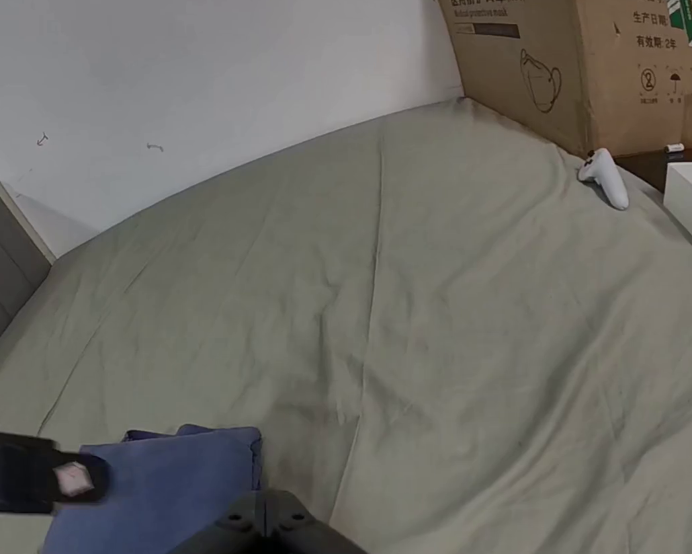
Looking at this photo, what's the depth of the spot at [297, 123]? about 107.2 centimetres
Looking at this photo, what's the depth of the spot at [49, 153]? about 95.4 centimetres
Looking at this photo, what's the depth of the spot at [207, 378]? about 39.7 centimetres
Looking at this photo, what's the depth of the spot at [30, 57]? about 77.2 centimetres
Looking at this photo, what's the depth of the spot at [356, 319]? about 41.5 centimetres
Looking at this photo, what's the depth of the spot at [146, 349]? about 47.9 centimetres
